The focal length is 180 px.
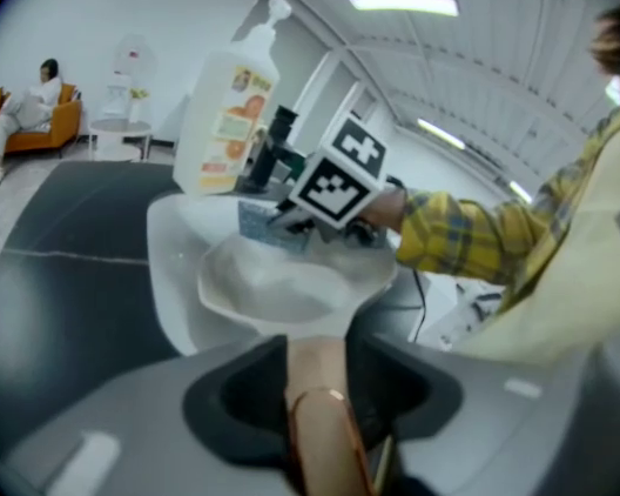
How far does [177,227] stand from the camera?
25.6cm

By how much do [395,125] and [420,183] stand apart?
1.814 metres

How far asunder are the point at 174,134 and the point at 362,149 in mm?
3008

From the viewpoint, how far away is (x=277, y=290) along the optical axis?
32.2 cm

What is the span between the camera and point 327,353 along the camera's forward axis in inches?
4.45

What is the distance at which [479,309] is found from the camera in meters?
2.658

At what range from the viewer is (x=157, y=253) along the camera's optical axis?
17.6 cm

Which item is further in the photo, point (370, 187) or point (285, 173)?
point (285, 173)

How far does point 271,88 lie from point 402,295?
17.47 inches

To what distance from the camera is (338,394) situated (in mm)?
83

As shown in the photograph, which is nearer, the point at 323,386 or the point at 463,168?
the point at 323,386

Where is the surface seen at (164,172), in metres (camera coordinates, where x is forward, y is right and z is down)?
(0.265, -0.270, -0.139)

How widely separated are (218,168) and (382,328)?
1.147ft

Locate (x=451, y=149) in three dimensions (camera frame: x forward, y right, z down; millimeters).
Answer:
(3145, 3325, -2361)

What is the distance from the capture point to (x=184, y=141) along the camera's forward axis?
8.30 inches

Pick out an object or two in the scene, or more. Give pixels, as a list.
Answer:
- pan handle (327, 454)
- ceiling strip lights (403, 2)

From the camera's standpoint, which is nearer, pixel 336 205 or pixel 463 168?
pixel 336 205

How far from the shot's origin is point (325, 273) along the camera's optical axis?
1.171 feet
